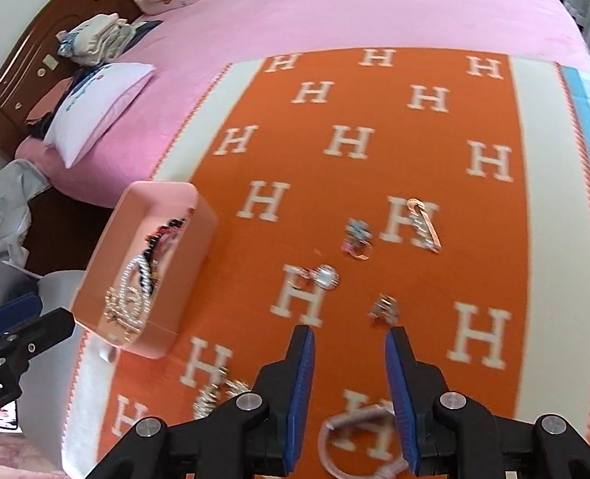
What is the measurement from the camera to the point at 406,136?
13.01 inches

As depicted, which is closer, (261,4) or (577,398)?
(577,398)

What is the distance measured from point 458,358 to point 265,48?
851mm

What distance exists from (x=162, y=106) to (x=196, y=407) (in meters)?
0.79

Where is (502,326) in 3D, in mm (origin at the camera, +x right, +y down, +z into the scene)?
(156, 66, 214)

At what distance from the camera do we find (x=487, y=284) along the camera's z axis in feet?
0.77

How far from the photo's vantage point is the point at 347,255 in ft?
0.94

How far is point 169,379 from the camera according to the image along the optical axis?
0.938ft

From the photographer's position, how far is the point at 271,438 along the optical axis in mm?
71

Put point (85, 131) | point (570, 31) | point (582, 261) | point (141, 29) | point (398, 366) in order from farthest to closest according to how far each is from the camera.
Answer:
point (141, 29), point (85, 131), point (570, 31), point (582, 261), point (398, 366)

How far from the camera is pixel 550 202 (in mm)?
244

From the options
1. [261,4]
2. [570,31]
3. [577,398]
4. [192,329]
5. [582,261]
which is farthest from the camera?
[261,4]

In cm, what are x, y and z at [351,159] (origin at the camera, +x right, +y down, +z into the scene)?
(5.7, -8.3, 33.7)

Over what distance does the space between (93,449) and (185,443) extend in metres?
0.34

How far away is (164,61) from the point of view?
0.99 metres

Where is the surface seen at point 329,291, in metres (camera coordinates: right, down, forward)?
(0.028, 0.043, 0.276)

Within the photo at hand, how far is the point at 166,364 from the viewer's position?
11.59 inches

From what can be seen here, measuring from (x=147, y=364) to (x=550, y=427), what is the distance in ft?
1.10

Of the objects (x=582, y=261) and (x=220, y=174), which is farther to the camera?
(x=220, y=174)

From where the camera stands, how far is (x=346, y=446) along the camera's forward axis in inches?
8.36

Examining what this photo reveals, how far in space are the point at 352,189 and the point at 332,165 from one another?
0.04m

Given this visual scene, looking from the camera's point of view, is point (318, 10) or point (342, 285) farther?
point (318, 10)

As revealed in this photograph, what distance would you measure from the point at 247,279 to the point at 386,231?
132 mm
